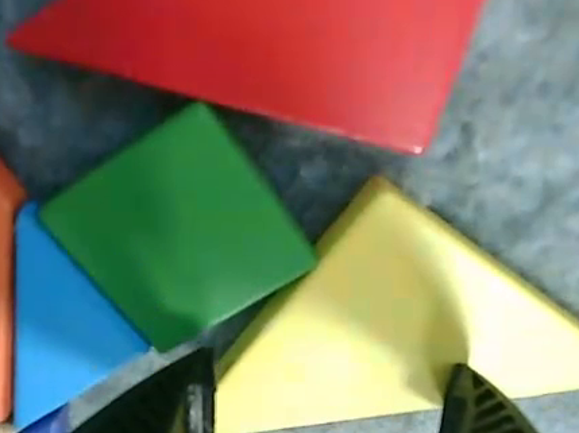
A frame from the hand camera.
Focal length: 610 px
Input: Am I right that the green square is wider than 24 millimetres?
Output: Yes.
